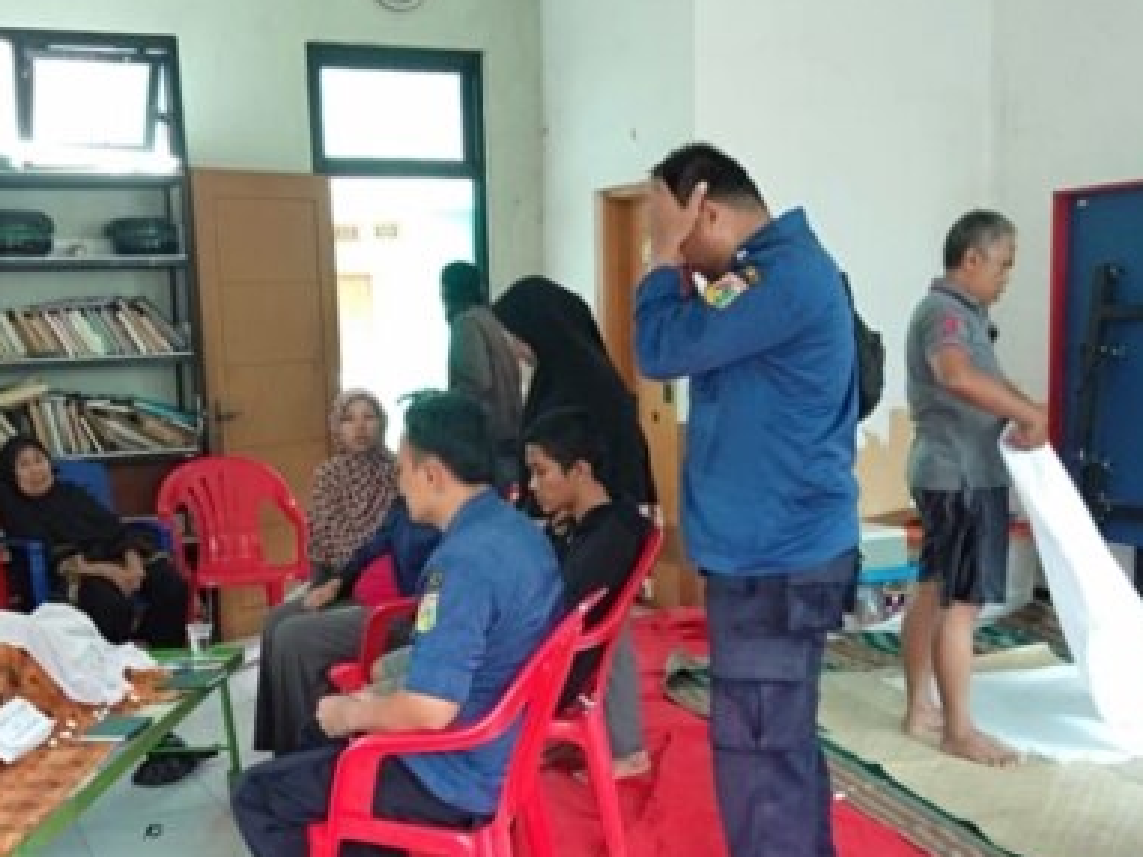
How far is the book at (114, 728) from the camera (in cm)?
300.4
